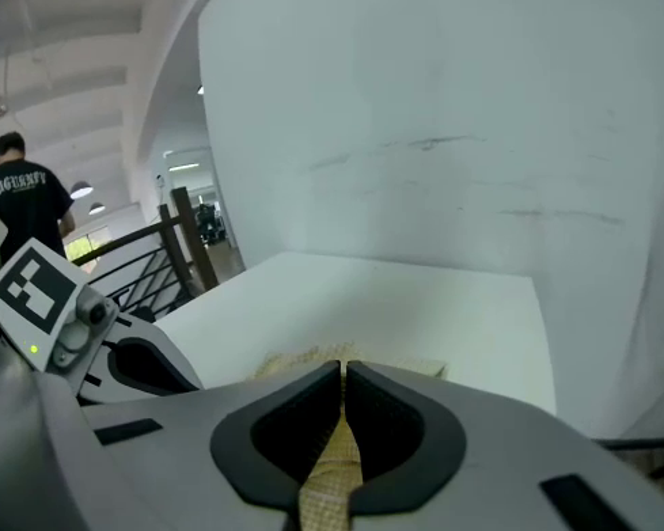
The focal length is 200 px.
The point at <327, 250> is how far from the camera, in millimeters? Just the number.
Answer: 686
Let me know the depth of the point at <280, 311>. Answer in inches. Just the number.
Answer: 17.4
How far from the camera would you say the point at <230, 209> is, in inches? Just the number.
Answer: 40.4
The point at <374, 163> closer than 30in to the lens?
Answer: Yes.
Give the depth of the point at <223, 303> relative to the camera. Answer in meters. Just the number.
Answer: 0.526
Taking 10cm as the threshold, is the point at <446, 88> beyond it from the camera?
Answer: Yes.
